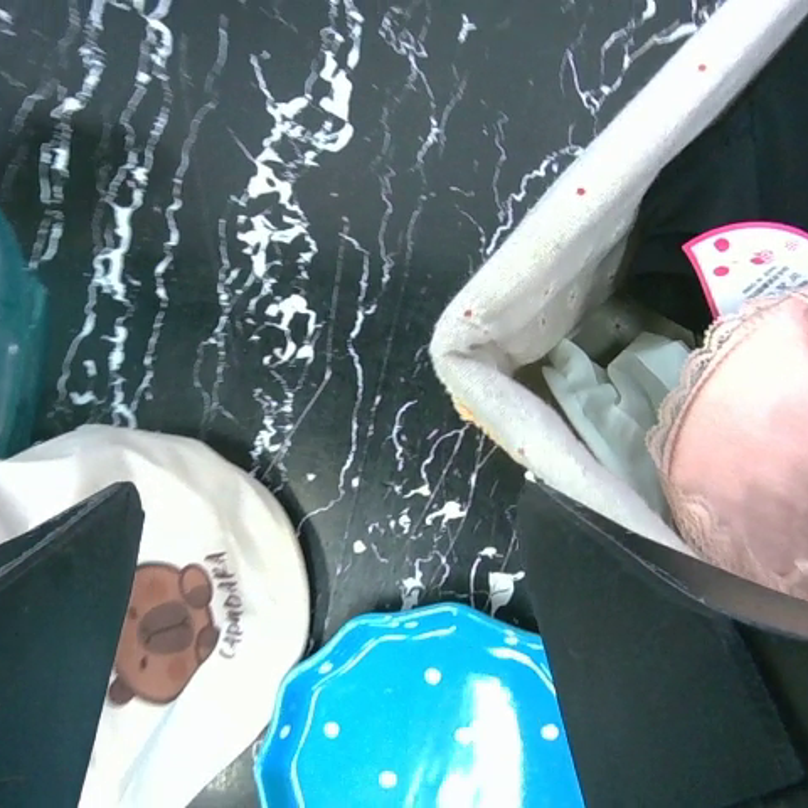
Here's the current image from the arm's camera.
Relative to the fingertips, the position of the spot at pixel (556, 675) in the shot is lower.
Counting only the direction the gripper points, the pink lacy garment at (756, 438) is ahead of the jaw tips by 5 cm.
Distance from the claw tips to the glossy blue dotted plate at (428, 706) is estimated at 25 cm.
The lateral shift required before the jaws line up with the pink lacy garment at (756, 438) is 14 cm right.
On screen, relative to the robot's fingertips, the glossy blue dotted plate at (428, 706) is lower.
